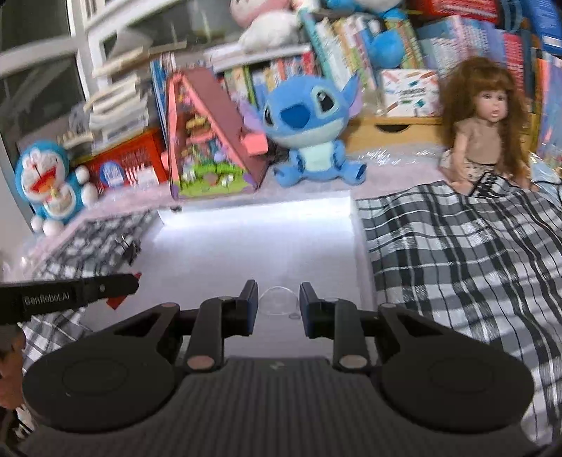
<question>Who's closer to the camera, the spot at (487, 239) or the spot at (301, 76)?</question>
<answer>the spot at (487, 239)</answer>
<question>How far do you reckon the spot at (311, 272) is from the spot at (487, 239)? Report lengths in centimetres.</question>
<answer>~22.3 centimetres</answer>
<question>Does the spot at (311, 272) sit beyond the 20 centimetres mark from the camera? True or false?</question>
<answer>true</answer>
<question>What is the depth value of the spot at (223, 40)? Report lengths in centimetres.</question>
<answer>~65.6 centimetres</answer>
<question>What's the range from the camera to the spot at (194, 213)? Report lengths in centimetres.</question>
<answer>~37.7 centimetres</answer>
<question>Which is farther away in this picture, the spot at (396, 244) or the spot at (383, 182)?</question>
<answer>the spot at (383, 182)</answer>
